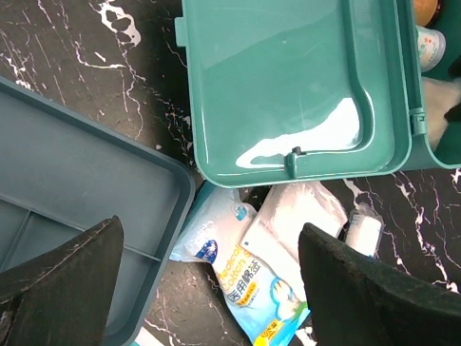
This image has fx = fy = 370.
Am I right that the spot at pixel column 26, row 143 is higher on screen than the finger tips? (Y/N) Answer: Y
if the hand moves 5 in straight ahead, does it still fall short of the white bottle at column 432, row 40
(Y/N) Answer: Y
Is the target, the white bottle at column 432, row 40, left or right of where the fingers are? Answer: right
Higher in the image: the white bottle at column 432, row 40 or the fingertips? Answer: the white bottle at column 432, row 40
